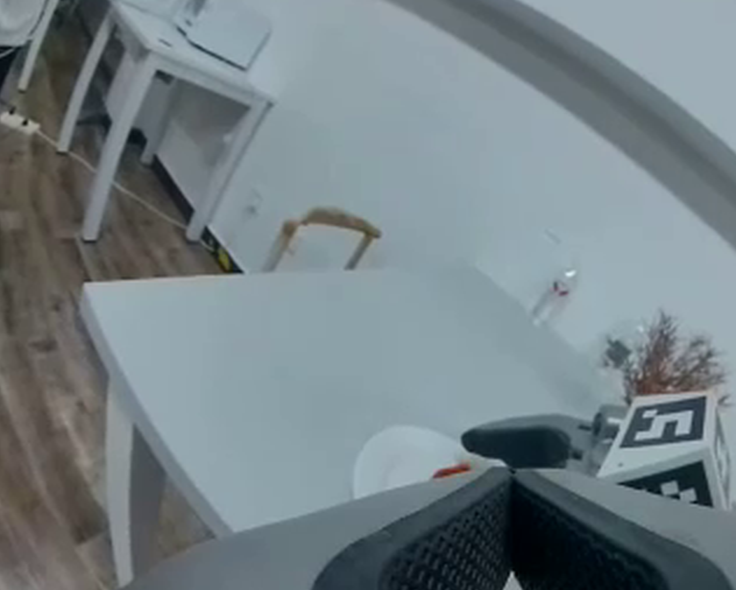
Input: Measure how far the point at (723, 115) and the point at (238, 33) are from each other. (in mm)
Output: They're about 1777 millimetres apart.
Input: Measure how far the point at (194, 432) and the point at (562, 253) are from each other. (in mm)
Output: They're about 994 millimetres apart.
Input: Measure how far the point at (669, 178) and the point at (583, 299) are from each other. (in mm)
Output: They're about 457 millimetres apart.
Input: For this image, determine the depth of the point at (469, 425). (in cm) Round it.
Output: 37 centimetres from the camera.
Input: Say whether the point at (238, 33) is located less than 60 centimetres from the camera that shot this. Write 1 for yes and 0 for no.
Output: 0
